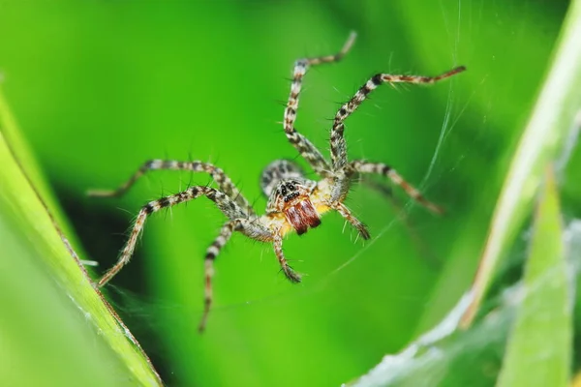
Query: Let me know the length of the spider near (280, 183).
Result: 3 cm
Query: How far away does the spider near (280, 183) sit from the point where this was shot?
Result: 7 cm
